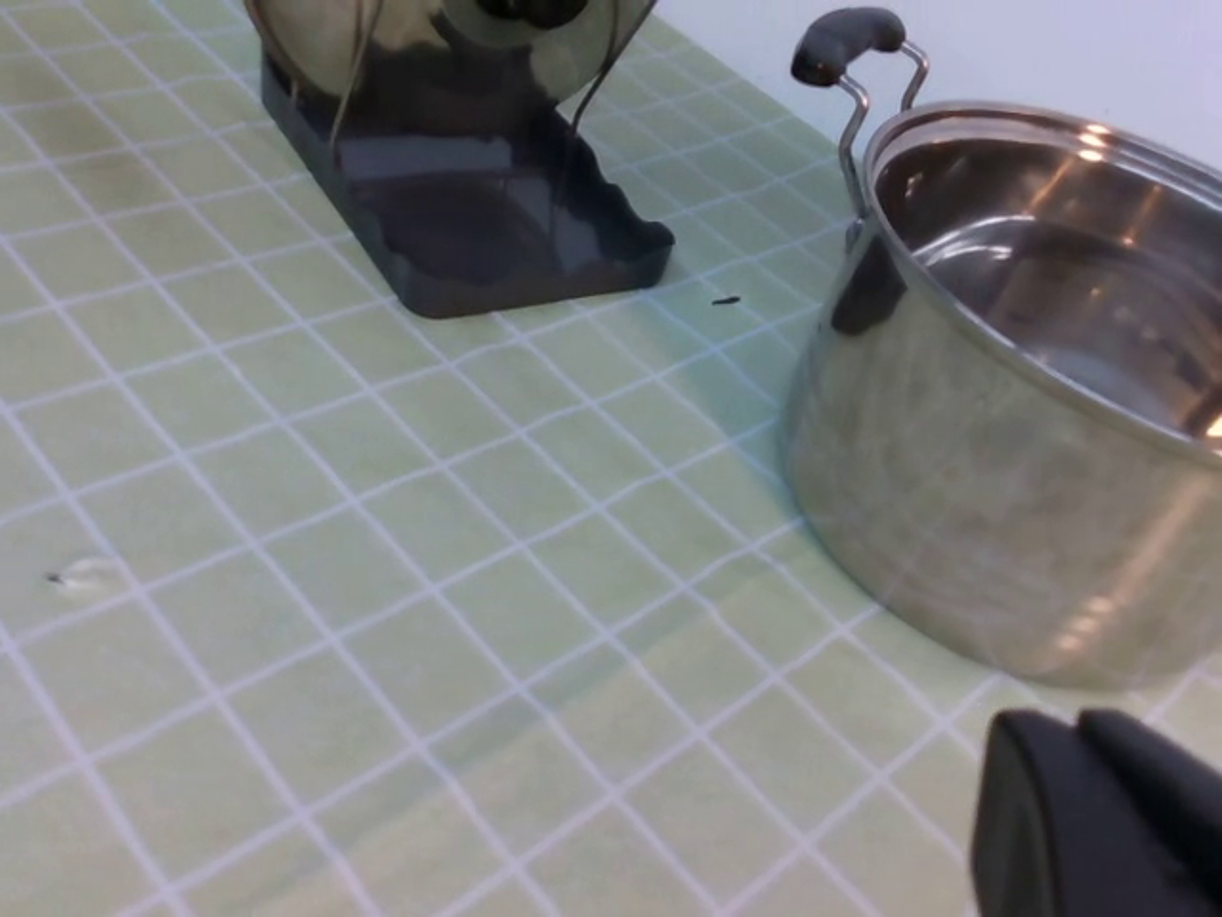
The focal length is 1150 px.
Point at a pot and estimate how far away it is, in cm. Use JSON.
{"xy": [1032, 423], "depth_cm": 38.2}
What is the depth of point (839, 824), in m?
0.387
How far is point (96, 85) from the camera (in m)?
0.577
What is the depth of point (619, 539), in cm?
45.3
